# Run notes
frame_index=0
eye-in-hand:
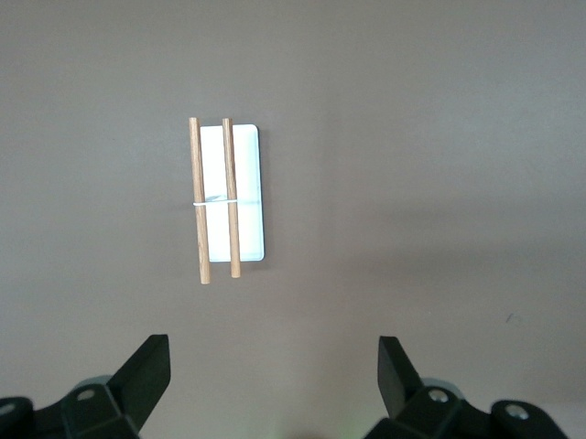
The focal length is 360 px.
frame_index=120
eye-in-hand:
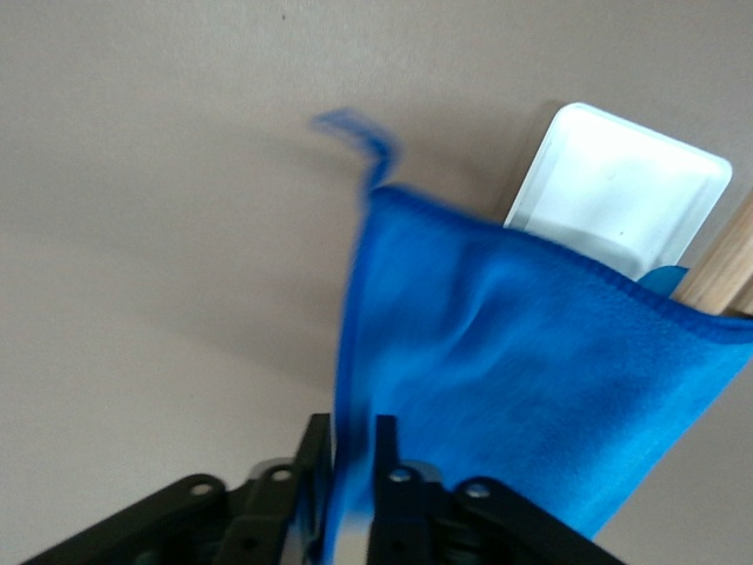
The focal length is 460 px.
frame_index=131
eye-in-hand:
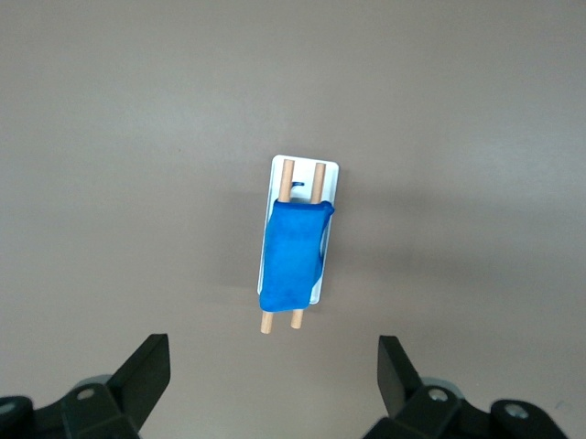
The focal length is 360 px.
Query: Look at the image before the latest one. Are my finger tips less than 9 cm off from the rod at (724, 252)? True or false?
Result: False.
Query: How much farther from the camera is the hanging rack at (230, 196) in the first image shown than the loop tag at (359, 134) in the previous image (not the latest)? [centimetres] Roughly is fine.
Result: 27 cm.
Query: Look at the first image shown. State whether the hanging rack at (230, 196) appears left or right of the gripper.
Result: Left.
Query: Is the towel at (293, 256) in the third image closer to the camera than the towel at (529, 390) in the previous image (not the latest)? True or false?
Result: False.
